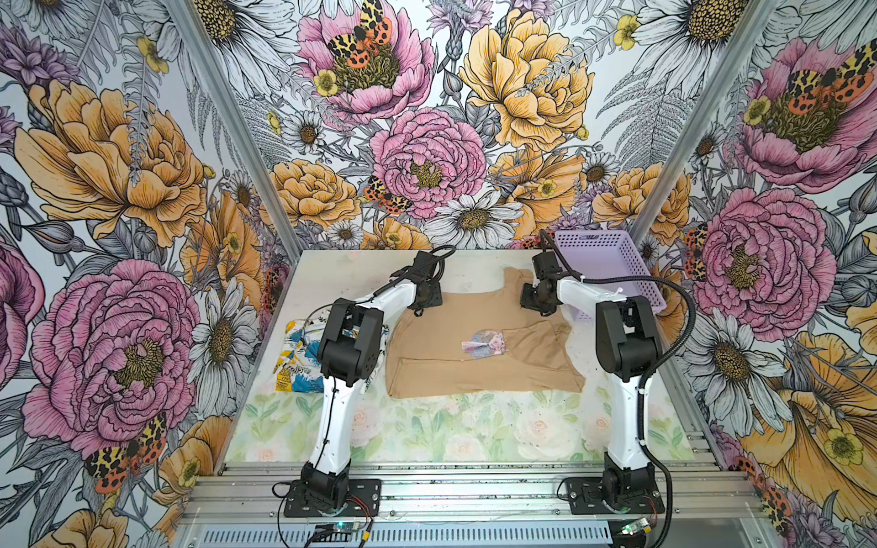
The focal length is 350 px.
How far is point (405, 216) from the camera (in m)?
1.160
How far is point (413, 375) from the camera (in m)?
0.940
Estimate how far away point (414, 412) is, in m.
0.876
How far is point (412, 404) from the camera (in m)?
0.891
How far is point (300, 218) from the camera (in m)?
1.165
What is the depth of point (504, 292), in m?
1.110
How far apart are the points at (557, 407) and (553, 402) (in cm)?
1.5
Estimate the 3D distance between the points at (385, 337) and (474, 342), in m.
0.259
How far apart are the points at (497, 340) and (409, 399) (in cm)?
29.8
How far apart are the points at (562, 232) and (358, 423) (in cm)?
88.6
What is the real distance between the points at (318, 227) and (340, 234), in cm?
7.7
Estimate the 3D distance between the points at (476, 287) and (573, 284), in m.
0.430
